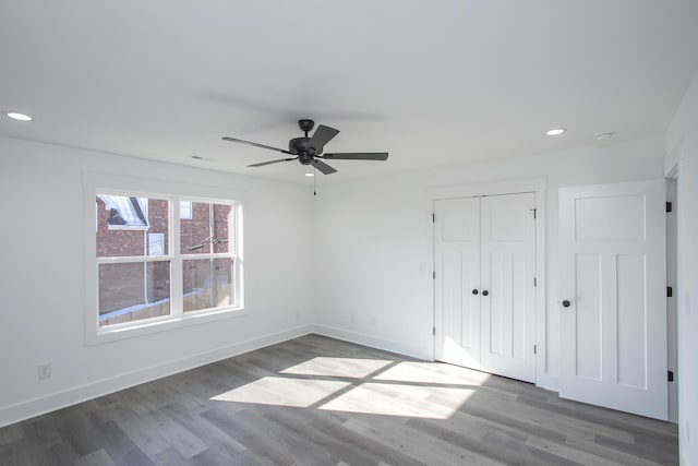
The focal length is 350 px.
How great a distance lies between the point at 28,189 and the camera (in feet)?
10.5

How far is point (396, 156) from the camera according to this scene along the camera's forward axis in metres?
3.89

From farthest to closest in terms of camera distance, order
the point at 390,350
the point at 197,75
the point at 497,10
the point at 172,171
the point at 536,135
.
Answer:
the point at 390,350
the point at 172,171
the point at 536,135
the point at 197,75
the point at 497,10

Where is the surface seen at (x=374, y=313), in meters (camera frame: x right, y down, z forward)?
(0.38, 1.20, 5.19)

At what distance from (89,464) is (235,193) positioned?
3.20 metres

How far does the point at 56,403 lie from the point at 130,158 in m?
2.51

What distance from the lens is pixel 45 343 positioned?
3.28 metres

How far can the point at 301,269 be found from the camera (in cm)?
581

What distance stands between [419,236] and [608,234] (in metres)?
2.06

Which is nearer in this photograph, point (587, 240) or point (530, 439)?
point (530, 439)

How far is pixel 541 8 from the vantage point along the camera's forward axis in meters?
1.38

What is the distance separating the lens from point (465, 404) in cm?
337

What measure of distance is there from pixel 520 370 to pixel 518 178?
7.05 ft

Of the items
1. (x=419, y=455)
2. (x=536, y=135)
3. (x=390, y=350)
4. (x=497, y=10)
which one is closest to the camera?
(x=497, y=10)

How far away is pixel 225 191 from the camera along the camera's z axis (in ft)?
15.4

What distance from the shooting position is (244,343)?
4926 mm

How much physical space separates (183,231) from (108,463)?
8.50 feet

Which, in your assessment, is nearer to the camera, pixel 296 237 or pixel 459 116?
pixel 459 116

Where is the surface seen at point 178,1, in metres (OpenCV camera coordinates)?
(-0.65, -0.89, 1.34)

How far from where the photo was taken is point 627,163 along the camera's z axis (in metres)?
3.30

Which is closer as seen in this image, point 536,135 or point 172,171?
point 536,135

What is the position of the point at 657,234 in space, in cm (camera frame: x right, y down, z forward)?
(274, 1, 311)

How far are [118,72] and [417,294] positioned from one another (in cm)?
397
